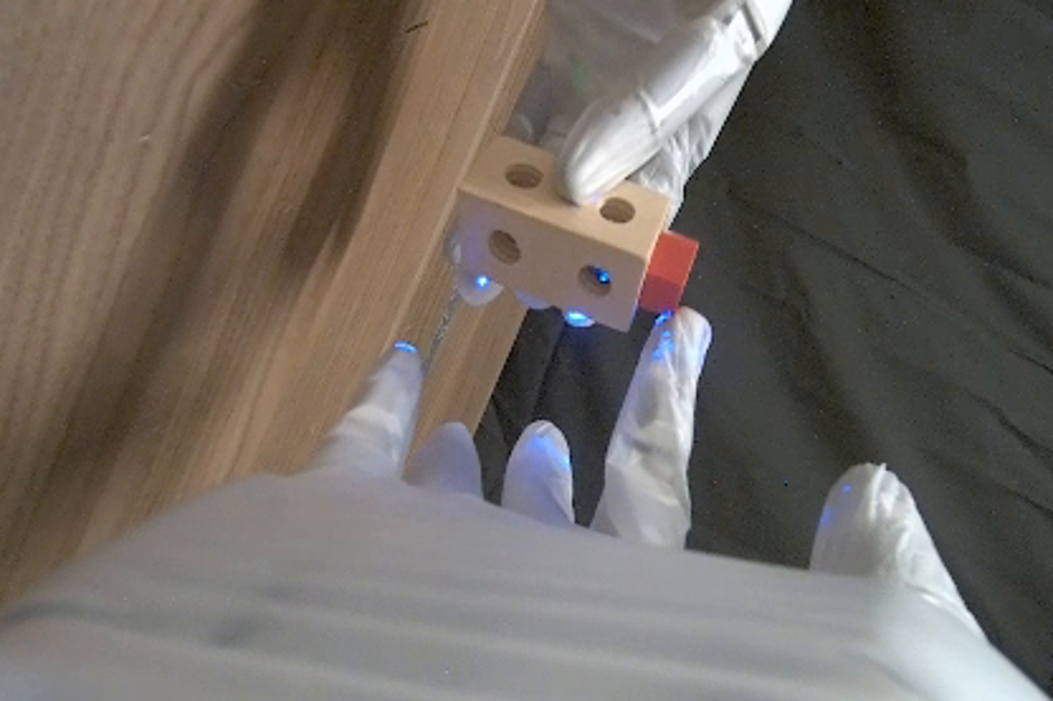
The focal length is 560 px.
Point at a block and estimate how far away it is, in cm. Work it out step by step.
Location: (563, 251)
Edge pixels: (459, 195), (649, 265)
Size in the image = sqrt((649 - 459)**2 + (265 - 195)**2) = 202 px
Real size ~ 5.9 cm
Distance = focal length * real size / size in the image = 560 * 5.9 / 202 = 16.4 cm
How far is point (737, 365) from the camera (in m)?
0.73
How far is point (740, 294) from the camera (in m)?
0.74
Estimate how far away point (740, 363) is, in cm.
73.5
